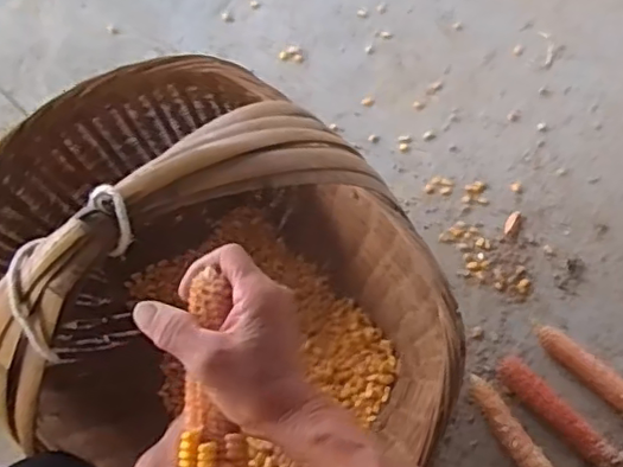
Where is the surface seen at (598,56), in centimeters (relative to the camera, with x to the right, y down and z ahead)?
(47.0, -29.1, 103.9)

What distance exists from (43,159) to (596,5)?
88.4 cm

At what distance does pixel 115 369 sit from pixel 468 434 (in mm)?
439

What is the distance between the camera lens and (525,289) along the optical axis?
90.0 cm

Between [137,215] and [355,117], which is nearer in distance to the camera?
[137,215]

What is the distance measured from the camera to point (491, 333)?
0.864m

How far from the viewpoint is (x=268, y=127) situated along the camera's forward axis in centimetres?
57.2

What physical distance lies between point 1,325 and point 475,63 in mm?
804

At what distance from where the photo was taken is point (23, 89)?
42.61 inches

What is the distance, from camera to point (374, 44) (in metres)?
1.089

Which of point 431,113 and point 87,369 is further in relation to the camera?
point 431,113

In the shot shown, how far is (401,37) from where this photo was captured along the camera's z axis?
1.097 m

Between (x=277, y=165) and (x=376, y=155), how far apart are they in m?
0.459

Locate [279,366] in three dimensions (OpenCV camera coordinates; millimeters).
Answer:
(-17, 76, 391)

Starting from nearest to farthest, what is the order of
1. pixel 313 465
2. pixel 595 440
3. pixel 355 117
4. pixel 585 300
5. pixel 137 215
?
pixel 313 465
pixel 137 215
pixel 595 440
pixel 585 300
pixel 355 117

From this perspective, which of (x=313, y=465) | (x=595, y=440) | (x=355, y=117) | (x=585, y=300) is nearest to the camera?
(x=313, y=465)

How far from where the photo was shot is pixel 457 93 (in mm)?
1034

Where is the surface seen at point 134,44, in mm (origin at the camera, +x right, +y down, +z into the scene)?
(-277, -303, 1105)

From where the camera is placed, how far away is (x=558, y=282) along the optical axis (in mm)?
887

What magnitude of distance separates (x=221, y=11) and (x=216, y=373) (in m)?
0.868

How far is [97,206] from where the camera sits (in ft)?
1.644

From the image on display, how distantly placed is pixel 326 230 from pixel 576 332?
35.9 centimetres

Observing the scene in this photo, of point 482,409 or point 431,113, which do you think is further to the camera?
point 431,113
